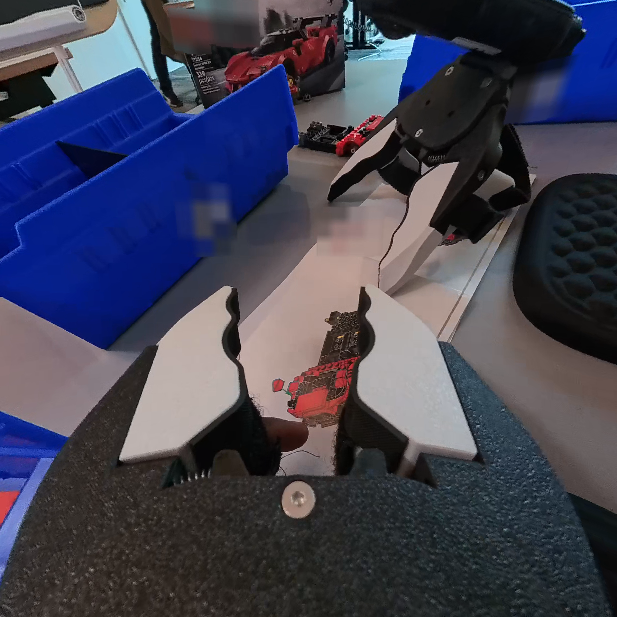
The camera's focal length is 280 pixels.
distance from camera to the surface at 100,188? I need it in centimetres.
The depth is 16cm.

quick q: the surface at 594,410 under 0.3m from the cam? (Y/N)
Y

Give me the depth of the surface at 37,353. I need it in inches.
Maybe 8in.

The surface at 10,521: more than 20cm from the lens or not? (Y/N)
N

